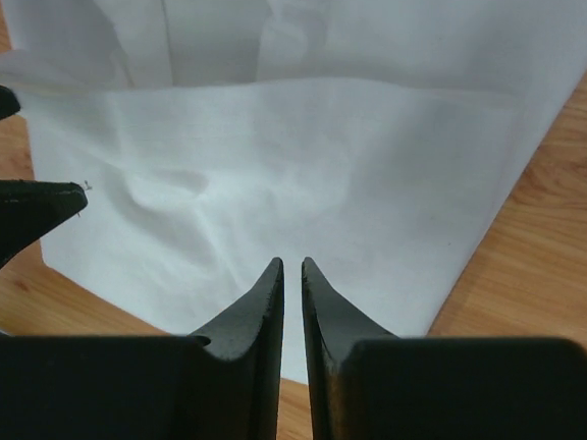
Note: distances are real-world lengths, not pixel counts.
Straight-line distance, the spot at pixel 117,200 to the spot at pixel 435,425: 216mm.
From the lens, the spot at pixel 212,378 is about 45mm away.
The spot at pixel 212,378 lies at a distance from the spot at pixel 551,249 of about 168mm.
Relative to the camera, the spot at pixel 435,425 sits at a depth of 29mm.
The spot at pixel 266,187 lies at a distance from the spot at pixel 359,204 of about 44mm.
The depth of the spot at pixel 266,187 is 188mm.
